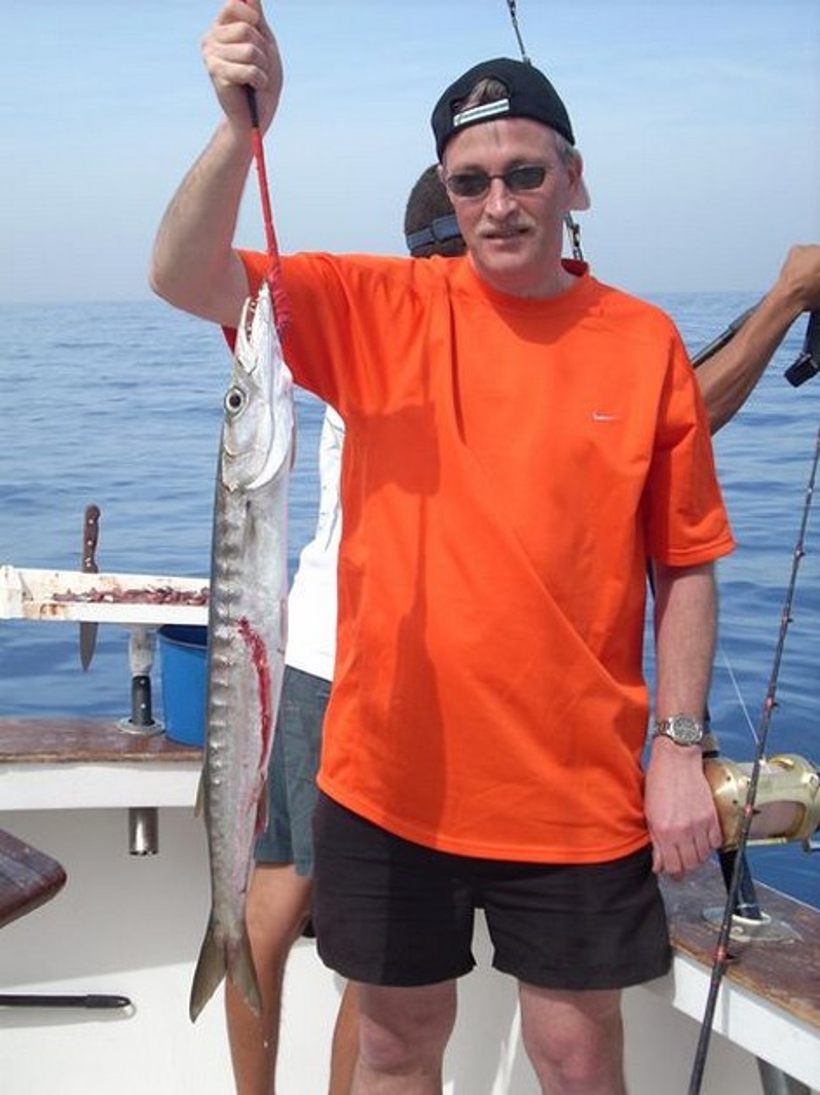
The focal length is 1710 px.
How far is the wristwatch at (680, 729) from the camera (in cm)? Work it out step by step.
Edge pixels: (654, 728), (706, 733)
Real size: about 6.6 cm
Size in the image = sqrt((706 - 654)^2 + (733 - 728)^2) = 52 px
Distance = focal length * real size / size in the image = 1710 * 6.6 / 52 = 217.0 cm
